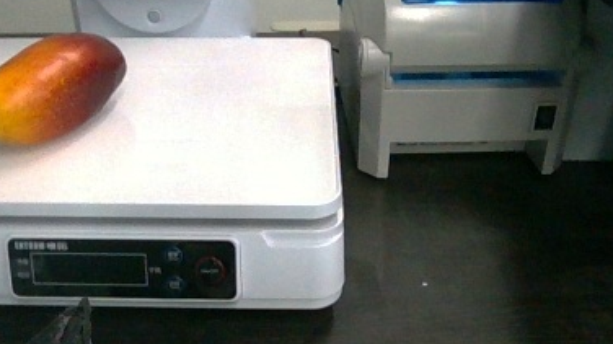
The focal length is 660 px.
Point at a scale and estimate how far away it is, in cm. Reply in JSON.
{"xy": [230, 129], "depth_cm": 45.1}
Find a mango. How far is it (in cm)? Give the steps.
Location: (44, 88)
Opposite edges: (17, 54), (73, 131)
Apparent size = √((73 - 17)² + (131 - 54)²) = 95 px
True size ≈ 5.8 cm
Distance = focal length × true size / apparent size = 660 × 5.8 / 95 = 40.3 cm
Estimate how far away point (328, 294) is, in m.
0.403
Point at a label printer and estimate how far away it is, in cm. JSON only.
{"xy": [475, 49], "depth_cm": 50.5}
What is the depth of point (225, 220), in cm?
37.6
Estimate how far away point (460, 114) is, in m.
0.533
